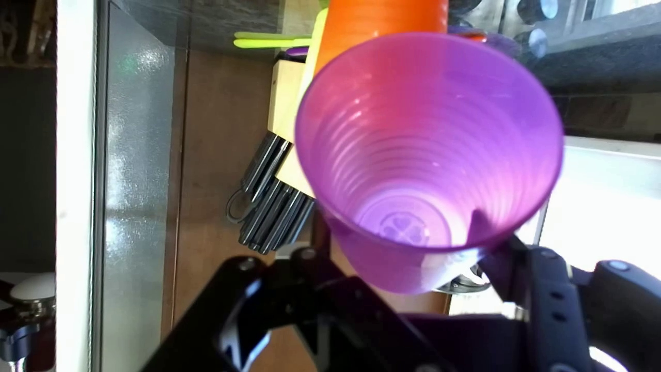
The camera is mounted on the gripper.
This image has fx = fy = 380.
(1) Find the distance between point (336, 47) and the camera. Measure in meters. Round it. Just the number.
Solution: 0.20
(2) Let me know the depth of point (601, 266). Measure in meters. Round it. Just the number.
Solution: 0.12
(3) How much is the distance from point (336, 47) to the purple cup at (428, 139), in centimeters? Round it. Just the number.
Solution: 7
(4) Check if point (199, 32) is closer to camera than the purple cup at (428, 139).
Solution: no
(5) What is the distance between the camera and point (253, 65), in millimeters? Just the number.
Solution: 680
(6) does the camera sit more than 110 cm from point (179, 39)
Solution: no
